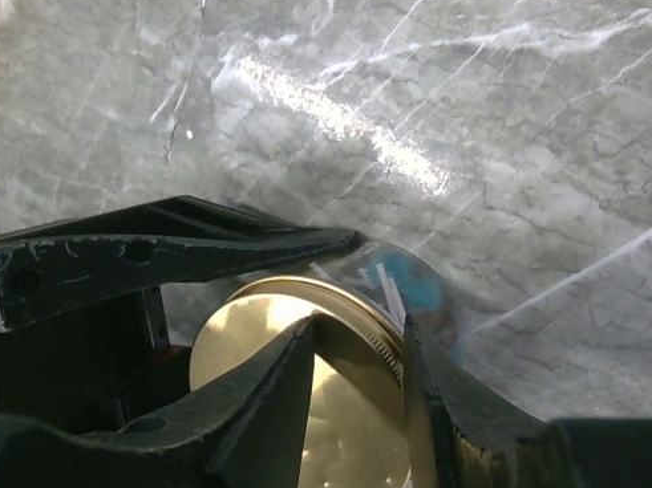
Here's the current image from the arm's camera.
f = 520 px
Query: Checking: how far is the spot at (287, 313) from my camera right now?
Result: 0.153 m
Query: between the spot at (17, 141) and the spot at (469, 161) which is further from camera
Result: the spot at (17, 141)
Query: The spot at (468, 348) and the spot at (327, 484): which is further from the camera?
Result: the spot at (468, 348)
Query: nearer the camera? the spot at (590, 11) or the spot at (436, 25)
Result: the spot at (590, 11)
